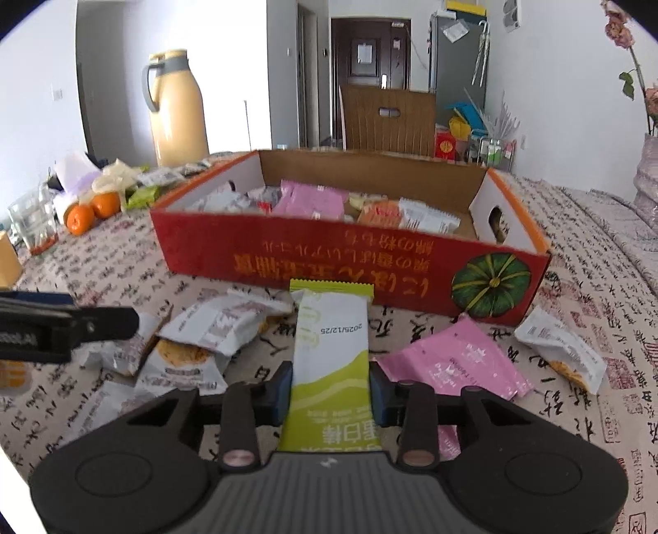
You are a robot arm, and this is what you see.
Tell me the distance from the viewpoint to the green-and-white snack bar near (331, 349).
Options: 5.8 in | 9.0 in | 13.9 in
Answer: 5.8 in
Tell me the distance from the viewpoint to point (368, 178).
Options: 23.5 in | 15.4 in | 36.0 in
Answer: 15.4 in
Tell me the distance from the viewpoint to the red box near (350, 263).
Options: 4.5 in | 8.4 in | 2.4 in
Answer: 8.4 in
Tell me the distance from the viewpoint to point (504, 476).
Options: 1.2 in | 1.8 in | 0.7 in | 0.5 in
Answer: 1.8 in
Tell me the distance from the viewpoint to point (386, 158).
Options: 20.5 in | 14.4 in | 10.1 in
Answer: 14.4 in
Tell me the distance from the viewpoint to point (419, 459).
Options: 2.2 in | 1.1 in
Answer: 2.2 in
